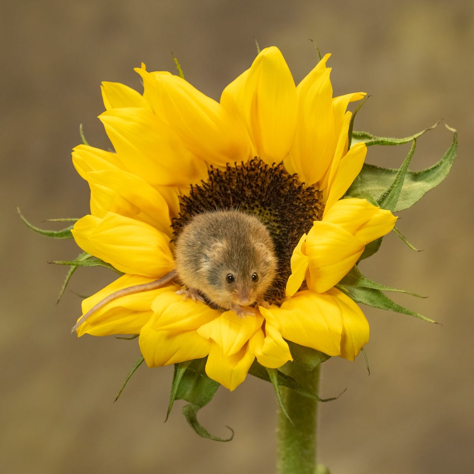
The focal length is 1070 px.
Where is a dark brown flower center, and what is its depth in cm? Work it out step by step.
Position in the image: (260, 202)
Edges: (191, 186), (309, 229)
Span in pixels = √((309 - 191)² + (229 - 186)²) = 126 px
Real span ≈ 4.2 cm
Distance from the camera = focal length · real span / span in pixels = 1070 · 4.2 / 126 = 35.7 cm
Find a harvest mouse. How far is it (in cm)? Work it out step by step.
Position in the image: (217, 262)
Edges: (72, 328), (273, 245)
Span in pixels = √((273 - 72)² + (328 - 245)²) = 217 px
Real span ≈ 6.7 cm
Distance from the camera = focal length · real span / span in pixels = 1070 · 6.7 / 217 = 33.0 cm
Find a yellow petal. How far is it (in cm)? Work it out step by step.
Position in the image: (266, 104)
Edges: (260, 52), (272, 162)
Span in pixels = √((272 - 260)² + (162 - 52)²) = 111 px
Real span ≈ 3.4 cm
Distance from the camera = focal length · real span / span in pixels = 1070 · 3.4 / 111 = 32.8 cm
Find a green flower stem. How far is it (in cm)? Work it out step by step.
Position in the image: (303, 422)
Edges: (294, 473), (301, 367)
Span in pixels = √((301 - 294)² + (473 - 367)²) = 106 px
Real span ≈ 3.5 cm
Distance from the camera = focal length · real span / span in pixels = 1070 · 3.5 / 106 = 35.3 cm
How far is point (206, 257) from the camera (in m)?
0.330
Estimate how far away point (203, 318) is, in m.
0.316
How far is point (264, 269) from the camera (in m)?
0.328
